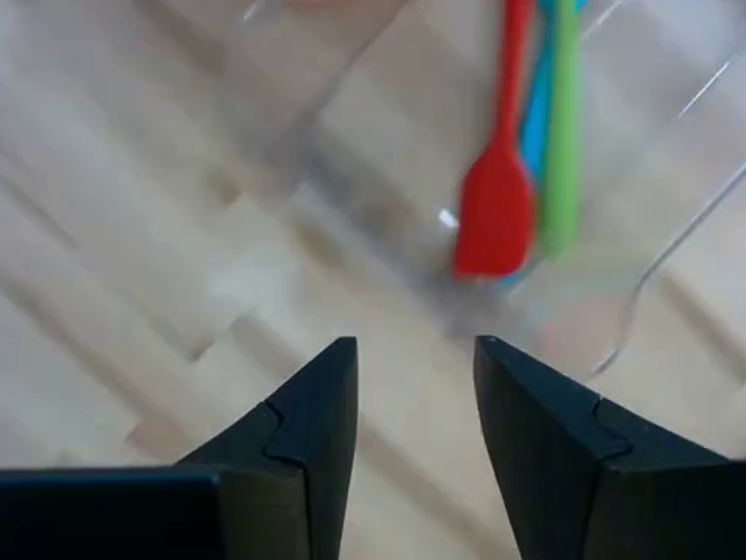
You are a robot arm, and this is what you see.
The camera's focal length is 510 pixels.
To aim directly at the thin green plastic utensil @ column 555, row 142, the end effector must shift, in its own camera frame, up.
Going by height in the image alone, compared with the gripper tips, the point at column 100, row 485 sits lower.
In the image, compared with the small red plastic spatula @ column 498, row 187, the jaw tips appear lower.
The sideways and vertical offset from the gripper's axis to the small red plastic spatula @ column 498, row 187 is 0.051 meters right and 0.008 meters up.
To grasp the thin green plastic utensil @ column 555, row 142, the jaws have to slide right.
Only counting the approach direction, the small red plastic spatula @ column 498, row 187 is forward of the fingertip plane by 0.167 meters.
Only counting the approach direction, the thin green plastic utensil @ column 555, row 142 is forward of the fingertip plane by 0.172 meters.
